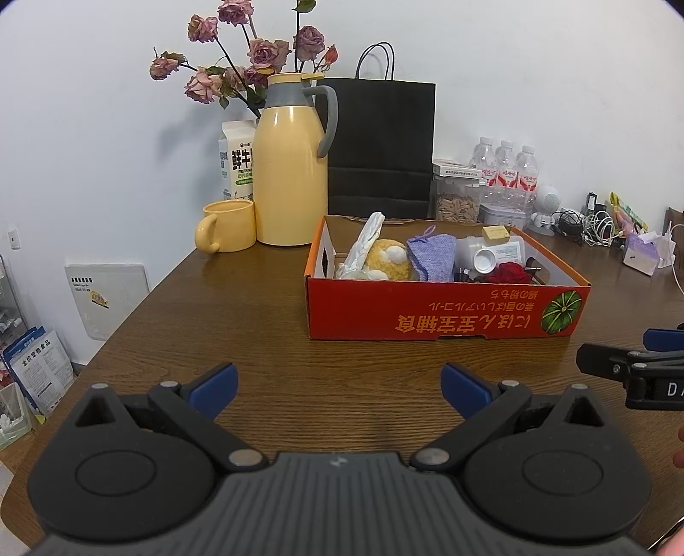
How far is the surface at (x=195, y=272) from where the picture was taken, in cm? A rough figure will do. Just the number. 47
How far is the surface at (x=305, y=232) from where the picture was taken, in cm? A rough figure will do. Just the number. 56
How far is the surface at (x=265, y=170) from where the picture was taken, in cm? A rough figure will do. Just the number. 51
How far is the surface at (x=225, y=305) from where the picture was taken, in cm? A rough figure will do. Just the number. 38
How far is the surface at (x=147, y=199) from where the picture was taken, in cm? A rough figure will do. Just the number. 78
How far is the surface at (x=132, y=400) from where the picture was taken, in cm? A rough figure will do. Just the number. 8
